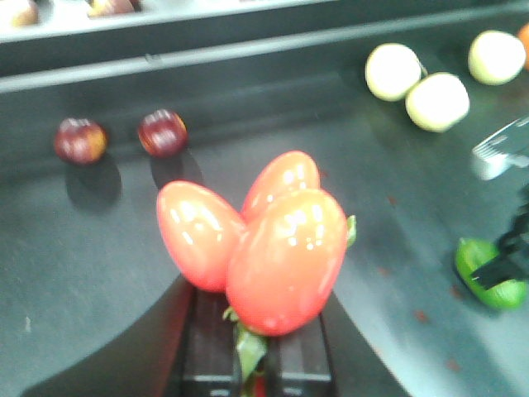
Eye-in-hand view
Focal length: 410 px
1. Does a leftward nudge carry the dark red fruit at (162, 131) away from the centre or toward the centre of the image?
Away from the centre
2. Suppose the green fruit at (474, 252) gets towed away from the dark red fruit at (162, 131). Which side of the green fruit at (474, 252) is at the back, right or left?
Left
